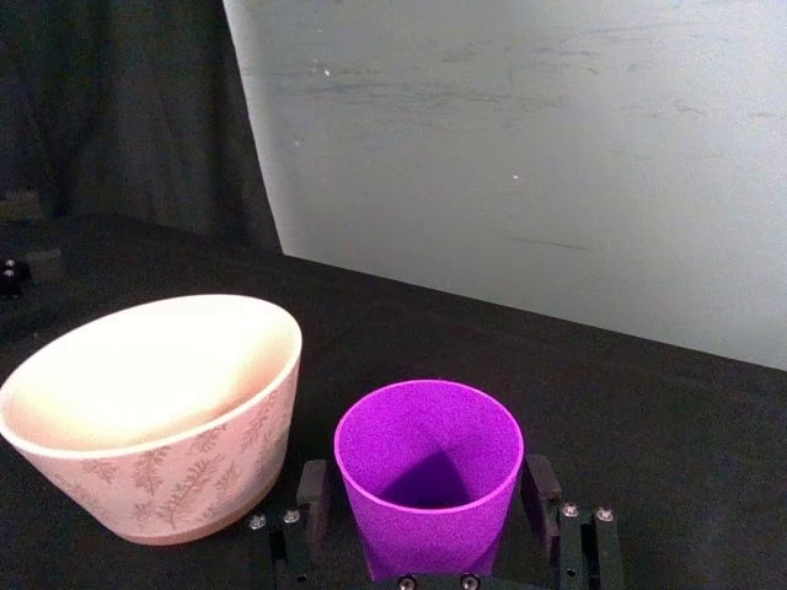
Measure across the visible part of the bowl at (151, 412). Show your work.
Physical span ≈ 12.9 cm
Edge pixels: (150, 302), (150, 543)
Apparent span = 543 - 302 = 241 px
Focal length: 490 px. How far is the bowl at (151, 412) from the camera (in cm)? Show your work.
Depth = focal length * physical span / apparent span = 490 * 12.9 / 241 = 26.2 cm
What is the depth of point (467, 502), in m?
0.169
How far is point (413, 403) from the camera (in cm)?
16.2
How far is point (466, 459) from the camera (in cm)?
16.4
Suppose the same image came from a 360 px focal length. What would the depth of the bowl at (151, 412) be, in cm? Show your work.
Depth = focal length * physical span / apparent span = 360 * 12.9 / 241 = 19.3 cm
